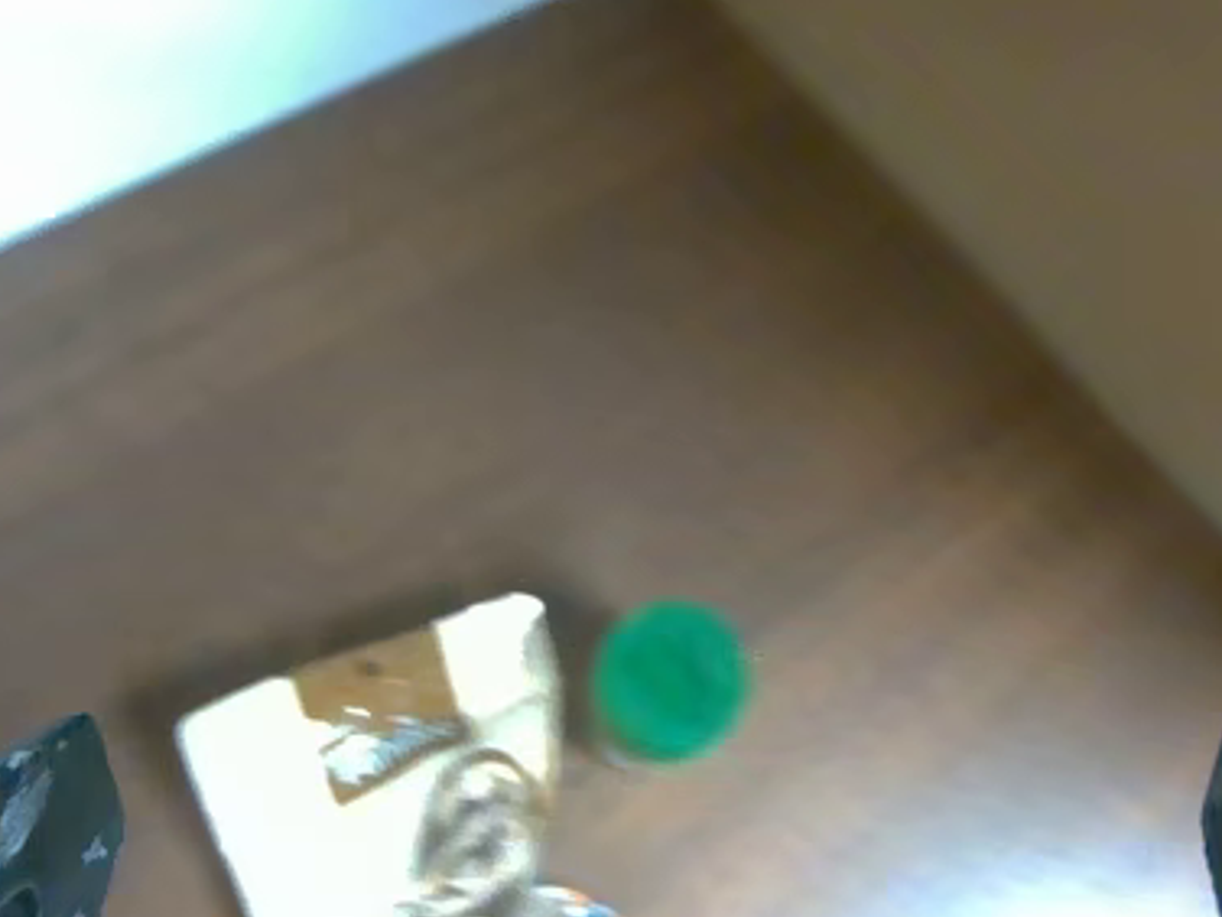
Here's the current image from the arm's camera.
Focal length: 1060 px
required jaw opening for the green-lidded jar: 0.07 meters
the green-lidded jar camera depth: 0.45 meters
